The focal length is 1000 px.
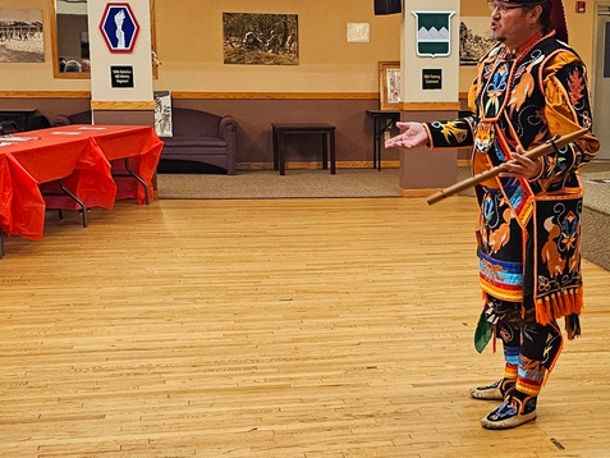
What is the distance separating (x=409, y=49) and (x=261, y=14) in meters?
3.28

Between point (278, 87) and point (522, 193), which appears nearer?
point (522, 193)

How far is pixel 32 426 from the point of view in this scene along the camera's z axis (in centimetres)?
357

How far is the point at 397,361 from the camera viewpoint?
446 cm

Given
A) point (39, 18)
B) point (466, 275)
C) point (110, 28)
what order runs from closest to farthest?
point (466, 275) → point (110, 28) → point (39, 18)

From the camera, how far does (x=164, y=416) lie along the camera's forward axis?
146 inches

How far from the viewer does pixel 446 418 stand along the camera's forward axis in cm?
373

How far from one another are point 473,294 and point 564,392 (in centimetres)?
177

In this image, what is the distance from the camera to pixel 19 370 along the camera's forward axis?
167 inches

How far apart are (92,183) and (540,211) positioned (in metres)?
5.84

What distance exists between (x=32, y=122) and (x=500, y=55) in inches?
369

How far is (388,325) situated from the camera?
200 inches

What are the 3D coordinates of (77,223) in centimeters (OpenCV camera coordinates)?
(-196, -5, 846)

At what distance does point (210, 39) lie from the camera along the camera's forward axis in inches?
517

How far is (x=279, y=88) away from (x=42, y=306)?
8.38 meters

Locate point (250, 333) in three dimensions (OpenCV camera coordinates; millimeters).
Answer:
(-273, 517, 4921)

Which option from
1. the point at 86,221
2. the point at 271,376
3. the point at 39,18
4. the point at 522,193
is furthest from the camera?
the point at 39,18

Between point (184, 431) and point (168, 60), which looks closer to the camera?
point (184, 431)

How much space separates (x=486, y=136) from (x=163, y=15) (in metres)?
10.1

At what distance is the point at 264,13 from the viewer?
1321 cm

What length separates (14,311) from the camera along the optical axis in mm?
5301

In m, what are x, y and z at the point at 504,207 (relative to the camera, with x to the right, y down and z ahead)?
(0.67, -0.07, 3.44)
